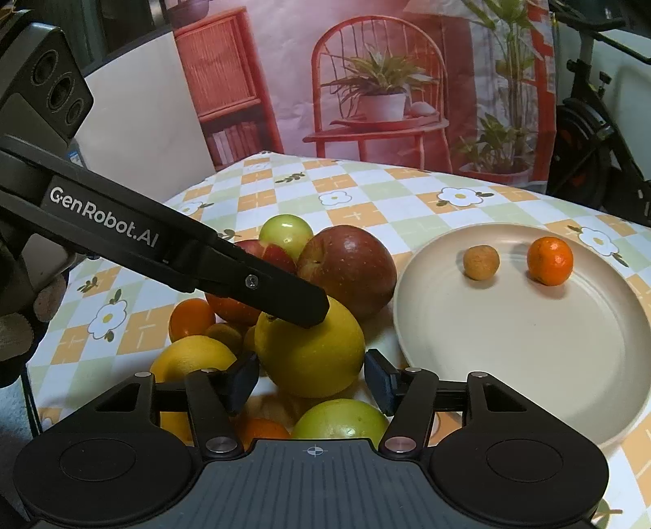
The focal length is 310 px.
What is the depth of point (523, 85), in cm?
67.5
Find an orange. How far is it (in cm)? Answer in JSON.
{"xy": [550, 259], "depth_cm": 16.8}
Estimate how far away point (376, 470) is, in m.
0.050
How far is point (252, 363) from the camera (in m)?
0.122
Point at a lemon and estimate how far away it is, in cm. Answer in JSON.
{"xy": [315, 362], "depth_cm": 12.5}
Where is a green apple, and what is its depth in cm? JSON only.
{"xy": [290, 232], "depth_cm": 24.7}
